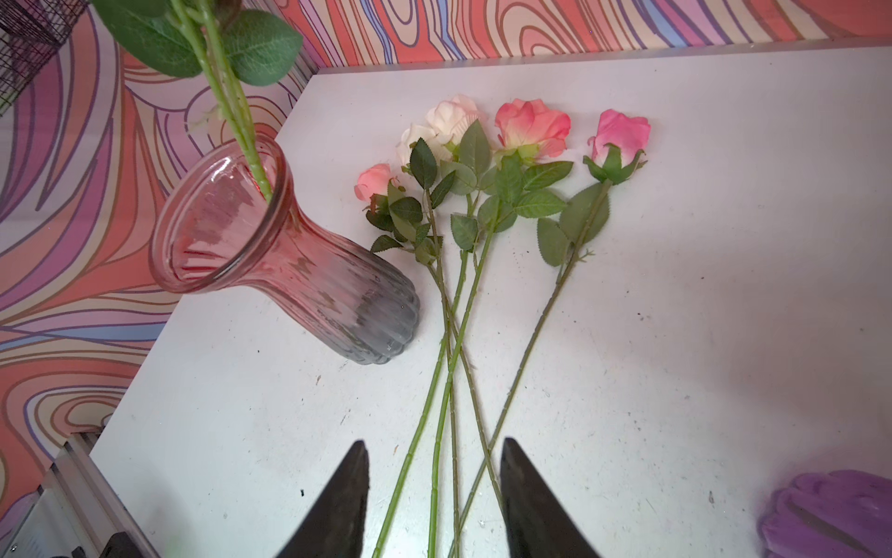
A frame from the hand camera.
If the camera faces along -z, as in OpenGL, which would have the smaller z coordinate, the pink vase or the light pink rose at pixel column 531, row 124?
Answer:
the light pink rose
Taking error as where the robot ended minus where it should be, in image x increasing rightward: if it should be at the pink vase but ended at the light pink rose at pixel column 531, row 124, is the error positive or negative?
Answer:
positive
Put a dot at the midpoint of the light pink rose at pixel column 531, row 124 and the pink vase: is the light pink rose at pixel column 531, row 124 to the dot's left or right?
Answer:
right
